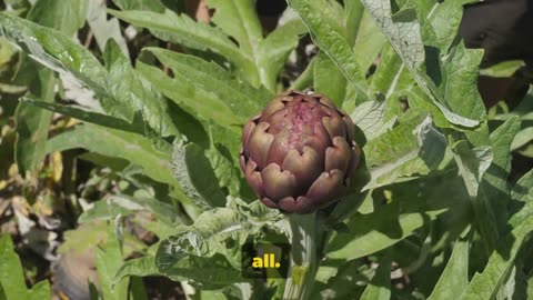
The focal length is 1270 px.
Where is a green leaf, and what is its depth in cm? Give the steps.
Position in the image: (191, 36)
Endpoints: (108, 10), (254, 65)
Size in pixels = sqrt((254 - 108)**2 + (65 - 10)**2) = 156 px
True size ~ 14.5 cm
Distance = focal length * true size / size in pixels = 1270 * 14.5 / 156 = 118.0 cm
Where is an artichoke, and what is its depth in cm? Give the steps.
Position in the image: (299, 152)
Endpoints: (278, 208), (321, 95)
Size in pixels = sqrt((321 - 278)**2 + (208 - 95)**2) = 121 px
True size ~ 8.5 cm
Distance = focal length * true size / size in pixels = 1270 * 8.5 / 121 = 89.2 cm
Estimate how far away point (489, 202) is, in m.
1.035
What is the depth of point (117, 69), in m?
1.051
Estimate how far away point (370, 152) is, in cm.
91.8
